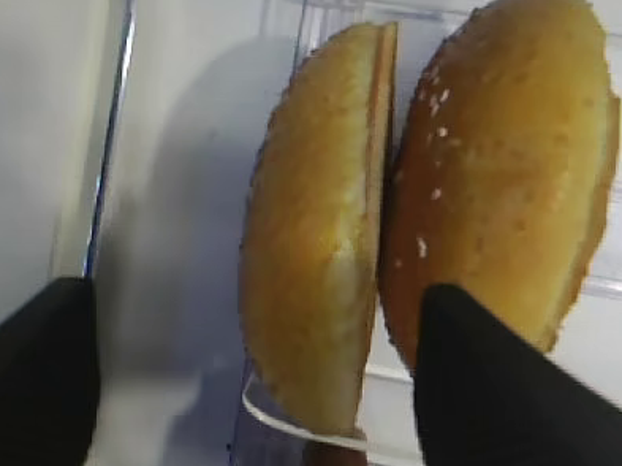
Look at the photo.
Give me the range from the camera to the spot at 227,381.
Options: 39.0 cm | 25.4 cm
25.4 cm
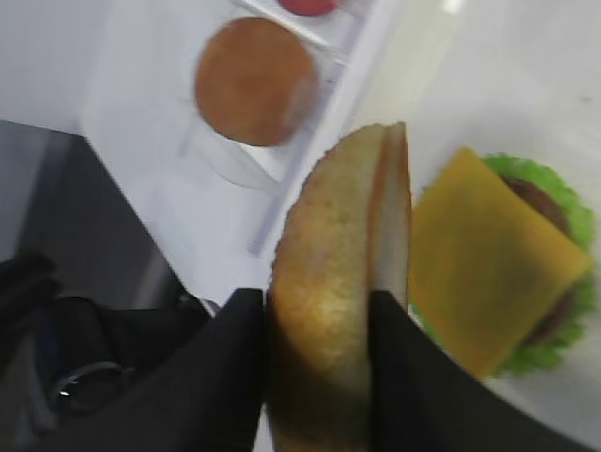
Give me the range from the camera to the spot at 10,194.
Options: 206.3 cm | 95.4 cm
95.4 cm
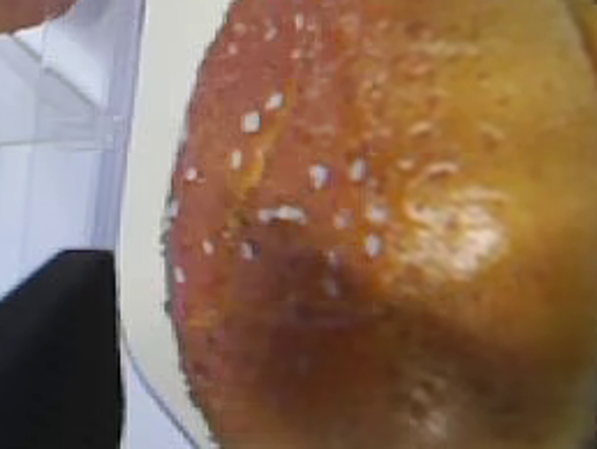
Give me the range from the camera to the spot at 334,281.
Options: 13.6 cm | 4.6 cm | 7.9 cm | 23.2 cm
13.6 cm
